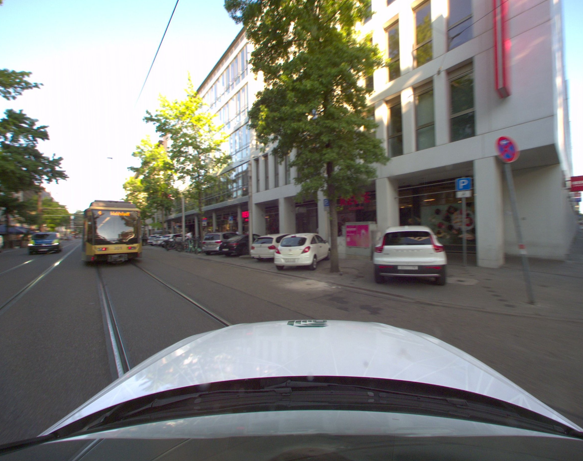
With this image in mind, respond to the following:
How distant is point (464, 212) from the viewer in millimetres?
11753

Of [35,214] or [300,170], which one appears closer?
[300,170]

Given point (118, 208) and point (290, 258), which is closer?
point (290, 258)

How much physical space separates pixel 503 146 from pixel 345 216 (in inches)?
500

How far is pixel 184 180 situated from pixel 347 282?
1610 cm

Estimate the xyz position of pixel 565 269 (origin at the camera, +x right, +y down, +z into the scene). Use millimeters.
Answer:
(8799, 1249, 7363)

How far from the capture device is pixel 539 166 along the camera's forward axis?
9426mm

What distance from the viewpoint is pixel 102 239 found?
39.8 ft

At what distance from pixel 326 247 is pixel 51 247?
86.0 feet

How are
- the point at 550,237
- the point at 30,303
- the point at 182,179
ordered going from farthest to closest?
1. the point at 182,179
2. the point at 550,237
3. the point at 30,303

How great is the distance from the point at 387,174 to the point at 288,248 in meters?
5.78

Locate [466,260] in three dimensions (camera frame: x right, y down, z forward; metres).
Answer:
(6.58, 1.11, 8.85)

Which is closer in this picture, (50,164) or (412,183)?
(412,183)

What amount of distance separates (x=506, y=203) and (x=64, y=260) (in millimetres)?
25044

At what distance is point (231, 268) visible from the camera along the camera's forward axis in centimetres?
1100

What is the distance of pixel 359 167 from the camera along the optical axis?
7.65 metres

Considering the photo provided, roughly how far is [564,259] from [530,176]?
137 inches

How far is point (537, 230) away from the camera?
954 centimetres

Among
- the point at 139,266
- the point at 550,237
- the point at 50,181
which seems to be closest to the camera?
the point at 550,237

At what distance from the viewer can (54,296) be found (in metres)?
6.56

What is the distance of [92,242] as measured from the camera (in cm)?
1190

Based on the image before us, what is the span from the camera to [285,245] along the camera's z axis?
996 cm

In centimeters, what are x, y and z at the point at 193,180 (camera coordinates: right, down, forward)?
(-754, -381, 1928)
